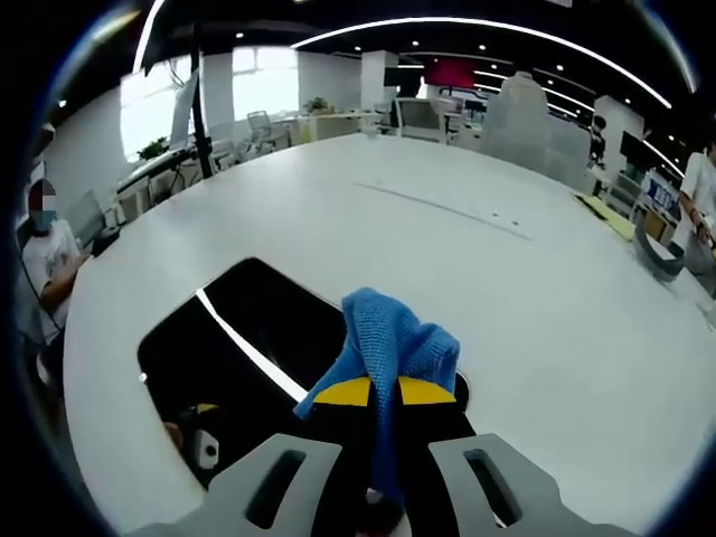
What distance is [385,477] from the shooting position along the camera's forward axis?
3.09 inches

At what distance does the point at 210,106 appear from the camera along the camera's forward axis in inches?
109.69

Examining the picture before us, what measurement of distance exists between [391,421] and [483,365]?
0.280 feet

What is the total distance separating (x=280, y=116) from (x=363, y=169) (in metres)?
5.11

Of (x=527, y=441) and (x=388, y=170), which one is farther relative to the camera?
(x=388, y=170)

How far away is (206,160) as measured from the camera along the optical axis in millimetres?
612

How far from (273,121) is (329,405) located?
15.958ft

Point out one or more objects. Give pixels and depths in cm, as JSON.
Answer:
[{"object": "long strip", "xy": [448, 207], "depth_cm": 32.1}, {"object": "blue cleaning cloth", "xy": [387, 336], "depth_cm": 11.4}]

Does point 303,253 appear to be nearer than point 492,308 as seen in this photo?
No

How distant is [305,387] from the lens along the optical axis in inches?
4.86

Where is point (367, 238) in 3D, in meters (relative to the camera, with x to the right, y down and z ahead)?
(-0.005, -0.038, 0.252)

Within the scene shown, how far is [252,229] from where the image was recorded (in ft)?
0.89

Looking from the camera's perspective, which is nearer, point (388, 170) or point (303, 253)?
point (303, 253)

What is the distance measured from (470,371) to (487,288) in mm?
89

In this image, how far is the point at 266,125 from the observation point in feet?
10.38

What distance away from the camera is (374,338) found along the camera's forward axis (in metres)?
0.11

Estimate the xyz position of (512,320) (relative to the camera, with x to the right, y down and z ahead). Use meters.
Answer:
(0.116, 0.038, 0.167)

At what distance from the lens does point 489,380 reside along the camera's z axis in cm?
13.0
